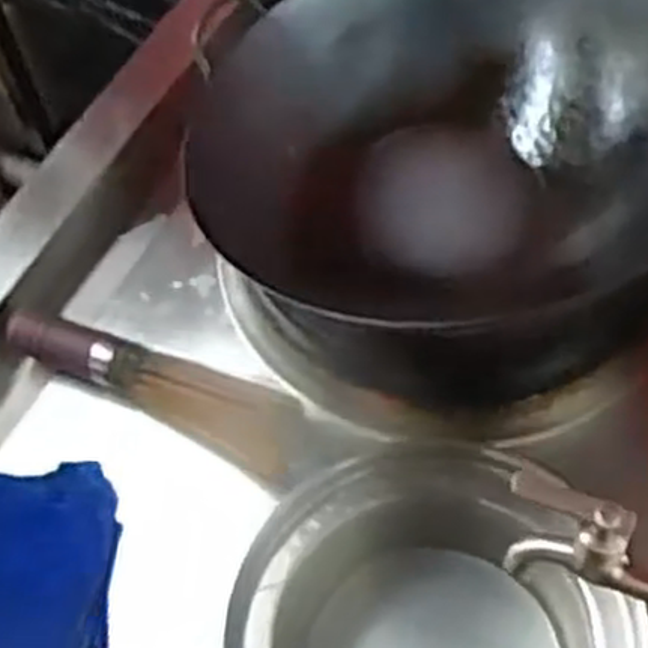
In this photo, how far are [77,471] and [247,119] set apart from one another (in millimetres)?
346

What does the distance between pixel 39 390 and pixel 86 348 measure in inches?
3.88

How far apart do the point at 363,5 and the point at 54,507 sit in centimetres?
53.3

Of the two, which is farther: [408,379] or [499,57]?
[499,57]

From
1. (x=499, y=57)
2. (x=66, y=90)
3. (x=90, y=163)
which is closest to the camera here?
(x=499, y=57)

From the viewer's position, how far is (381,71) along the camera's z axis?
3.249ft

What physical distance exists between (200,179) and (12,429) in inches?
11.27

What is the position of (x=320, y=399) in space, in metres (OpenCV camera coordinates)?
(-0.002, 0.067, 0.955)

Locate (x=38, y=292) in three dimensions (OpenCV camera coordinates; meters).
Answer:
(-0.272, -0.030, 1.028)

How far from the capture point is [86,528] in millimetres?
885

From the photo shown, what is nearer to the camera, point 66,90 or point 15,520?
point 15,520

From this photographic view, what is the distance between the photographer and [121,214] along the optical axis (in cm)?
107.2

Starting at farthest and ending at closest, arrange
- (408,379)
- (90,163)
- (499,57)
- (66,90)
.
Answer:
1. (66,90)
2. (90,163)
3. (499,57)
4. (408,379)

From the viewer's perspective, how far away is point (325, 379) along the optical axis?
0.94m

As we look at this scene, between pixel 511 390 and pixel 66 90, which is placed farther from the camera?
pixel 66 90

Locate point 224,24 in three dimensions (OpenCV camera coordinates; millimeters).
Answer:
(-91, -275, 980)

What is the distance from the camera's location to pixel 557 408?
90.2 centimetres

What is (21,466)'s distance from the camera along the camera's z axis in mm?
977

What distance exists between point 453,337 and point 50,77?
116.5 cm

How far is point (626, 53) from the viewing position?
93.8 cm

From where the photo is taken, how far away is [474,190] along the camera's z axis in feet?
3.13

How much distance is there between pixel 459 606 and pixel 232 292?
1.175ft

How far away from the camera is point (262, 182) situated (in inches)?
37.59
